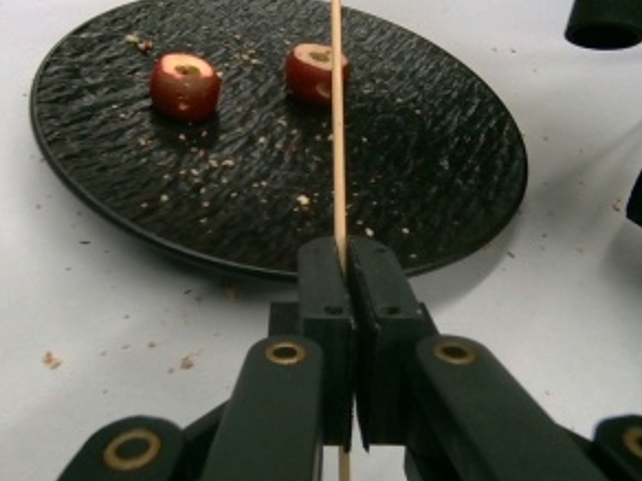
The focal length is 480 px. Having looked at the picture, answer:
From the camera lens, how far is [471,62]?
12.59 inches

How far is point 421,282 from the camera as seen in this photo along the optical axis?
0.593ft

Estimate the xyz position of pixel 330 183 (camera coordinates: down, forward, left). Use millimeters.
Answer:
(-23, 194, -4)

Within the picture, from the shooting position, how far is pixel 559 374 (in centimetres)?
16.5

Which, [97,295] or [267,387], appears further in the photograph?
[97,295]

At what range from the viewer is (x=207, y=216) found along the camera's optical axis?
16.1 cm

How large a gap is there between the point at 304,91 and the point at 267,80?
0.027 m

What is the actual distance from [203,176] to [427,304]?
0.096 meters

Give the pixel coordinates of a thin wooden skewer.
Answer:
(337, 130)

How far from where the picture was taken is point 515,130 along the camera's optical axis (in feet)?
0.740

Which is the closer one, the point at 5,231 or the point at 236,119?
the point at 5,231

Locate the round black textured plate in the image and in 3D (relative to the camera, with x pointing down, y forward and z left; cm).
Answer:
(443, 172), at (-2.9, 20.9, -5.2)

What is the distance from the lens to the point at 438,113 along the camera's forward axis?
239 mm

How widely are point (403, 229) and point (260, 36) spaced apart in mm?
151

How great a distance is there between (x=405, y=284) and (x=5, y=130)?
0.188 metres

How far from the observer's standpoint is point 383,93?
0.817 ft

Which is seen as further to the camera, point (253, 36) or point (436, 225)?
point (253, 36)

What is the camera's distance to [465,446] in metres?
0.056

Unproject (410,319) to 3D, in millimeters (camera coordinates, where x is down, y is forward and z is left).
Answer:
(12, 76, -14)
